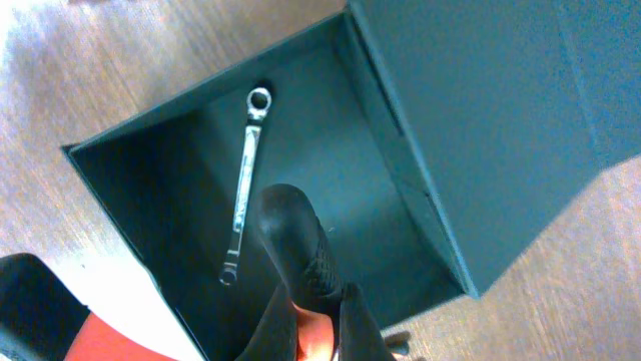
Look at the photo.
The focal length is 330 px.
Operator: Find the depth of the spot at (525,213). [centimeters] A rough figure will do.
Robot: Approx. 24 centimeters
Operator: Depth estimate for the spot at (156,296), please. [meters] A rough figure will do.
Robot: Approx. 0.29 meters
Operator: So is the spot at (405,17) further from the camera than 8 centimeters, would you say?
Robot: Yes
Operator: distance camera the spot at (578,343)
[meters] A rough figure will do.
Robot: Approx. 0.32 meters
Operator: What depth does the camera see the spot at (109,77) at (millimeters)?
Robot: Approx. 255 millimeters
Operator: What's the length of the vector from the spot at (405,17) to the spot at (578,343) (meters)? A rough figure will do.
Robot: Approx. 0.36 meters
